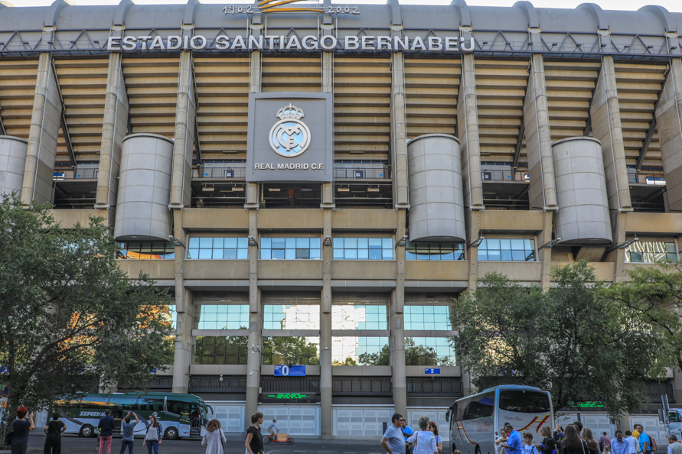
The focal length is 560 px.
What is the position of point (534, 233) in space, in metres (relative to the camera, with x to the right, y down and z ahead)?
(15.97, 0.55, 47.11)

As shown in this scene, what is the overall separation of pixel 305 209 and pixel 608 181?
82.9 feet

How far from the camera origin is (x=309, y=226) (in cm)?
4542

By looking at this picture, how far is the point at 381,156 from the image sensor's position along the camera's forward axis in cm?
5220

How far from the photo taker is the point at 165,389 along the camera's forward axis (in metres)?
45.5

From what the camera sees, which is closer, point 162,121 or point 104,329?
point 104,329

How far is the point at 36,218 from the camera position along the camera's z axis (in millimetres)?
25472

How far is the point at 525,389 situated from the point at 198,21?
40.2 m

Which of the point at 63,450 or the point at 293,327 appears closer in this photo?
the point at 63,450

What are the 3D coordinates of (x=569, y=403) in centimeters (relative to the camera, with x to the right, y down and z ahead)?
(1280, 992, 3188)

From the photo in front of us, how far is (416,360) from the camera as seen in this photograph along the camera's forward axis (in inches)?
1825

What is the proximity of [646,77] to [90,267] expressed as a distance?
1853 inches

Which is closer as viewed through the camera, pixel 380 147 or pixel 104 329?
pixel 104 329

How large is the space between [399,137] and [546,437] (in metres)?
34.3

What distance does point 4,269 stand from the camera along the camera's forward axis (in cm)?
2314

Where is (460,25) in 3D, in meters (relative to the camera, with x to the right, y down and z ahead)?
(10.13, -17.14, 48.70)

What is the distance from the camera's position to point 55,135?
47338 millimetres

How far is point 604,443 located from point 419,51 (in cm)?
3484

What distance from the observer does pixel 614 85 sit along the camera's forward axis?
4775 cm

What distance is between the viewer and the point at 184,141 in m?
45.4

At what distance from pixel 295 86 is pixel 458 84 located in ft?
46.3
